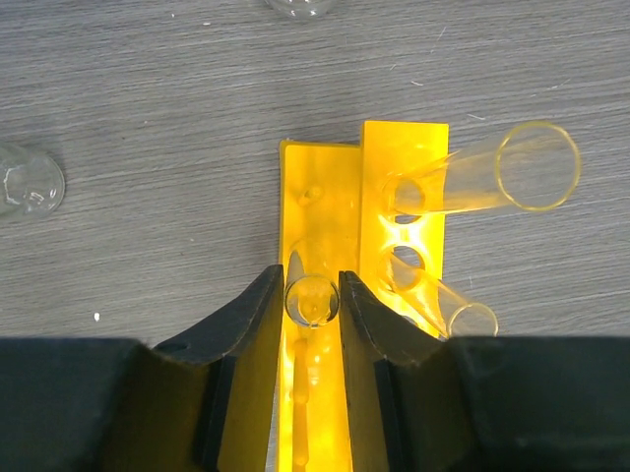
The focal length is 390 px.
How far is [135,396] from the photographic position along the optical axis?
40 millimetres

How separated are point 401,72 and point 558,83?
0.11 m

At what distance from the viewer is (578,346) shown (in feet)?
0.11

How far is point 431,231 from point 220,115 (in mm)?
158

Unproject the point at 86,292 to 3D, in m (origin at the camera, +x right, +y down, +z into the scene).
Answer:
(-0.153, 0.038, 0.254)

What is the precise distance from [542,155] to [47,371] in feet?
1.01

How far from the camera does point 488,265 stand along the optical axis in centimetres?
27.2

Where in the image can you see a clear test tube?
[313, 300]

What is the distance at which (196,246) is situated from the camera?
257 mm

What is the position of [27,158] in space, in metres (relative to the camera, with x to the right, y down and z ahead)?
(-0.170, -0.045, 0.224)

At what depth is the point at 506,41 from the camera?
0.26 metres

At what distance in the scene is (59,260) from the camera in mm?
251

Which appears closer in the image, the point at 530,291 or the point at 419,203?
the point at 419,203

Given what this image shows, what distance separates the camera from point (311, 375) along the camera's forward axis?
178 mm

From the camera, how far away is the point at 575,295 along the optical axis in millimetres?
278

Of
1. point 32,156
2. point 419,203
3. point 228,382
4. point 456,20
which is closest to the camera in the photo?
point 228,382

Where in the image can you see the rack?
[320, 196]

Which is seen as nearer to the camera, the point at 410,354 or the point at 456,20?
the point at 410,354
